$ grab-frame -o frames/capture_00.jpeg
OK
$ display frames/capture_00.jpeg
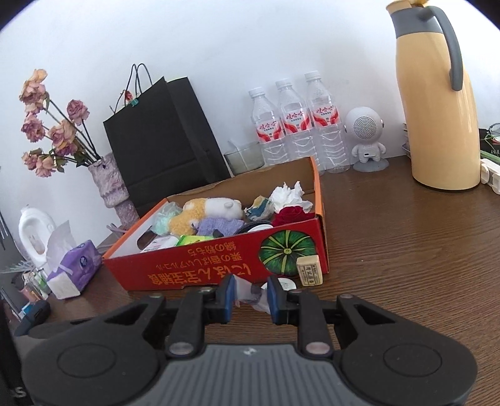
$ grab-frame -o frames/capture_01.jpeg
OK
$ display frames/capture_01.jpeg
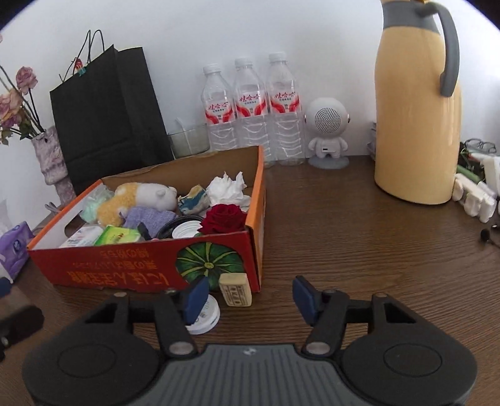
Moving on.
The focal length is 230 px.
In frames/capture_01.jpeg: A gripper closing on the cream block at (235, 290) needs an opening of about 1.0 inches.
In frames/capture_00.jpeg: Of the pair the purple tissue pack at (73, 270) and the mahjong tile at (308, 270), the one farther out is the purple tissue pack.
